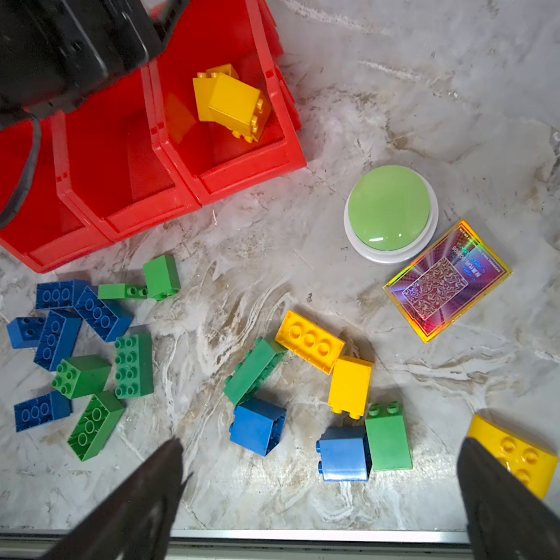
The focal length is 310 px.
As the camera sees it, are both 'the gripper isn't left of the lone yellow brick at column 524, row 461' and 'the lone yellow brick at column 524, row 461 isn't right of the gripper' true?
=> no
If the lone yellow brick at column 524, row 461 tows the mixed group behind it, which way is the pair heading in the image, right or left?
=> right
From the camera's view, is it untrue that the blue brick at column 343, row 453 is not to the left of the long green brick at column 253, row 371?
=> no
If I put my fingers on the left side of the long green brick at column 253, row 371, from the camera's view, are they between the long green brick at column 253, row 371 and the blue brick at column 343, row 453?
=> no
